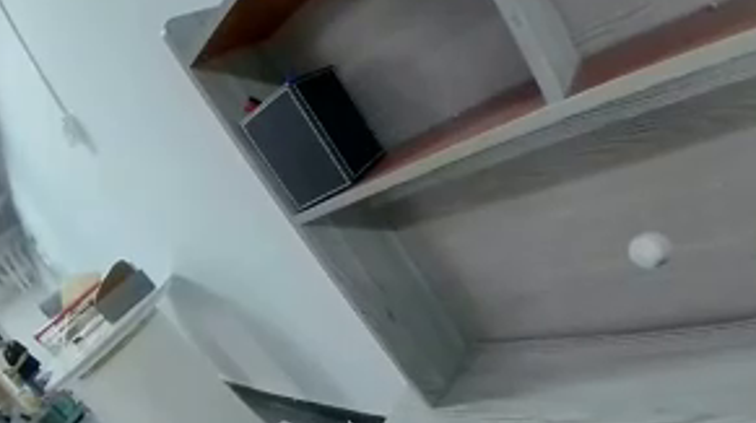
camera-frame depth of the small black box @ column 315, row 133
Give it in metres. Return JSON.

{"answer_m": 0.362}

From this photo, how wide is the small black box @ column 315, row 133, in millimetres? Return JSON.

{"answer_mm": 108}

